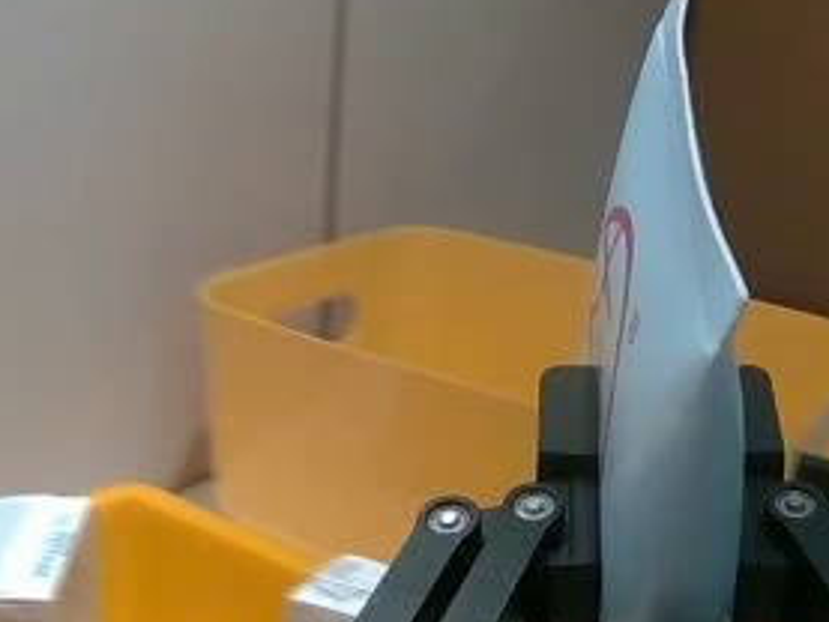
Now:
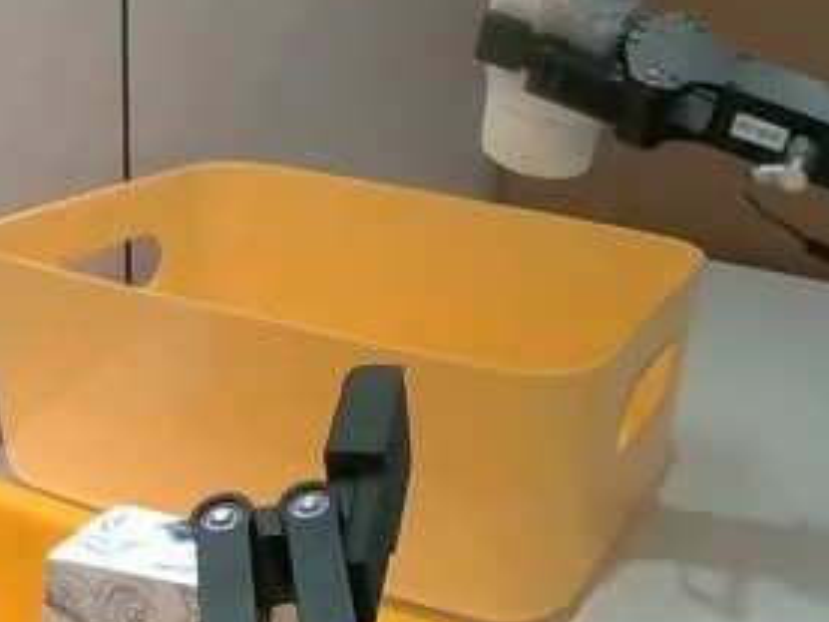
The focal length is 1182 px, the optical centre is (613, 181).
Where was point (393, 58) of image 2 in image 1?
[569, 130]
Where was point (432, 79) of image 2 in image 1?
[604, 150]
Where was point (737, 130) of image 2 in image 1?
moved
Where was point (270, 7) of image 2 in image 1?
[463, 82]
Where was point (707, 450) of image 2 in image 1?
out of view
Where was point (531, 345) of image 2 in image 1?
hidden
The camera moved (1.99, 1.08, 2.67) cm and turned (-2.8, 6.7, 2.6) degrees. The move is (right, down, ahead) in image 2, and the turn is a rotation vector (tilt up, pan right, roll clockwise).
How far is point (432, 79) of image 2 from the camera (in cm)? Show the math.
Same point in image 1: (604, 150)
Lens distortion: small
Without the rotation = (604, 150) rotated by (2.8, -6.7, -2.6) degrees = (462, 95)
Shift in x = 462 - 432 = 30 px
Pixels from centre = 462 - 613 = -151 px
Depth = (focal length × move right - pixels from centre × move ahead) / shift = (1182 × 1.99 - (-151) × 2.67) / 30 = (2352.18 - (-403.17)) / 30 = 2755.35 / 30 = 91.8 cm
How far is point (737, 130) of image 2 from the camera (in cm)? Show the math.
Same point in image 1: it moved, so can't triangulate
Depth ≈ 44.3 cm
